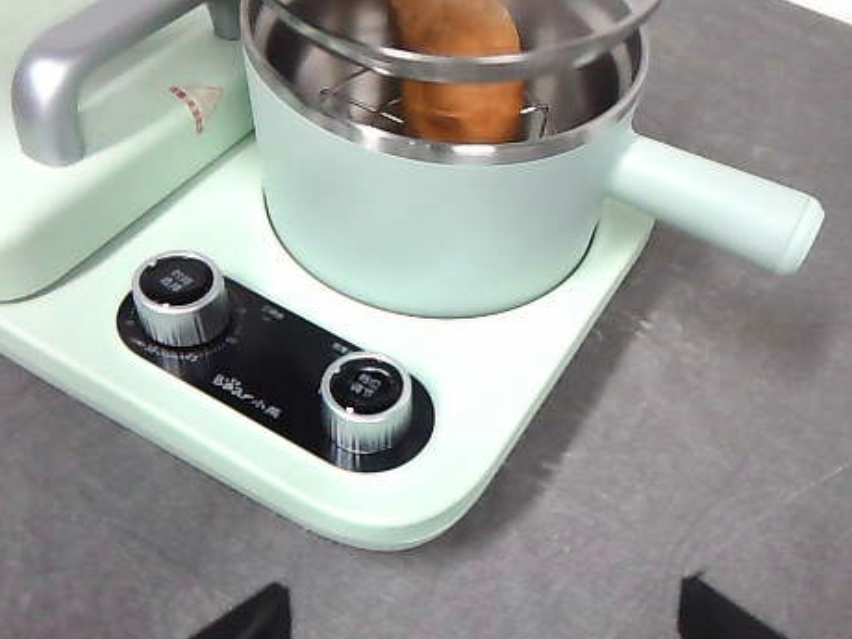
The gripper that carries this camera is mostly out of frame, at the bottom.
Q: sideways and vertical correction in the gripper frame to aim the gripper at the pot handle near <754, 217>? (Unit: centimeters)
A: 10.1 to the right; 2.5 up
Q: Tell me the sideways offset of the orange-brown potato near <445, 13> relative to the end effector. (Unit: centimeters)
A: 1.5 to the left
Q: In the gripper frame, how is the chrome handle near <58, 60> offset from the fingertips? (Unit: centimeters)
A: 15.3 to the left; 8.0 up; 22.3 forward
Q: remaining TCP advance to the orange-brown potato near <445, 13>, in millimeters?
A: 260
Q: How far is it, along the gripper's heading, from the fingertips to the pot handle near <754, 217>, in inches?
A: 8.4
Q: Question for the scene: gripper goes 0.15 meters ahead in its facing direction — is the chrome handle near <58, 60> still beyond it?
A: Yes.
